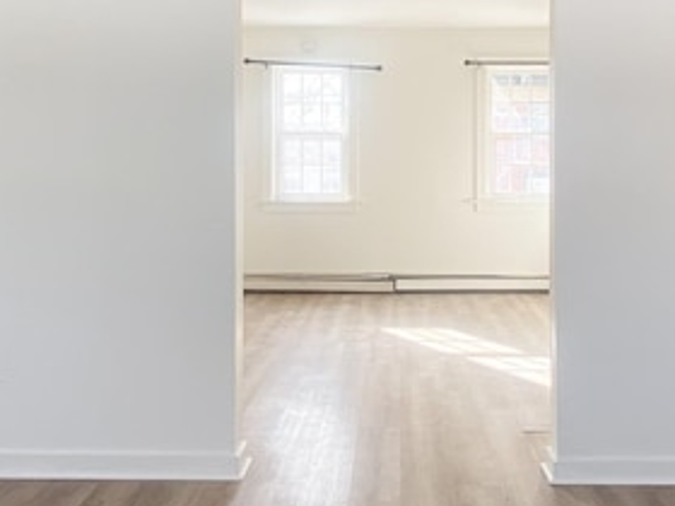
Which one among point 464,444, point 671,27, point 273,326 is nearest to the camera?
point 671,27

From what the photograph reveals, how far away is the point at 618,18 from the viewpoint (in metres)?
2.84

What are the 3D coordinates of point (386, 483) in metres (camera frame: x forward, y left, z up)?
(3.00, -0.19, -0.84)

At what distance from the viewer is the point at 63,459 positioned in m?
3.11

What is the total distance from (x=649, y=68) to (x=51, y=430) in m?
2.59

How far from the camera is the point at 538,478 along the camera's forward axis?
3.01 meters

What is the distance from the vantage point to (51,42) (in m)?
2.99

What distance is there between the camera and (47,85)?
3.00 metres

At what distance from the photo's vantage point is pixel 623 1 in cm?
283

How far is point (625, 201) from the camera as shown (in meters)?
2.89

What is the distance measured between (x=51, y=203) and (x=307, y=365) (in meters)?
2.19

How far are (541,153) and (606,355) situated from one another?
4.82 metres

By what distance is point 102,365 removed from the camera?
10.1ft

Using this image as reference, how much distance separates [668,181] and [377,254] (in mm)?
4783

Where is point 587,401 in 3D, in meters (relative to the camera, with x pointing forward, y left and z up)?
(2.94, -0.93, -0.54)

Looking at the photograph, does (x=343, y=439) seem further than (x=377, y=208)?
No

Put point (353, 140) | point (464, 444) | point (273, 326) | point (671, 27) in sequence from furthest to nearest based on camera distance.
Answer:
1. point (353, 140)
2. point (273, 326)
3. point (464, 444)
4. point (671, 27)

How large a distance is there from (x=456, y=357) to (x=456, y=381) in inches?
22.8

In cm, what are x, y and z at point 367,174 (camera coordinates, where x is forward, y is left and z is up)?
(750, -30, 75)

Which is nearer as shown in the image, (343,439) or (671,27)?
(671,27)

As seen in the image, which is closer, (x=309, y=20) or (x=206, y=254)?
(x=206, y=254)

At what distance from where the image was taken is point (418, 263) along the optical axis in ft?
24.8

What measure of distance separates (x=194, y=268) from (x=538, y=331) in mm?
3432
